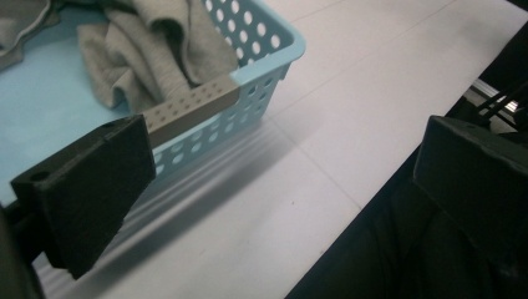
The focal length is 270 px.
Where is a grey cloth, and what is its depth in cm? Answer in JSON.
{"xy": [155, 52], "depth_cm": 18.6}
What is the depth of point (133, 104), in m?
0.20
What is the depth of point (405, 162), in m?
0.25
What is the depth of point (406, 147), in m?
0.26
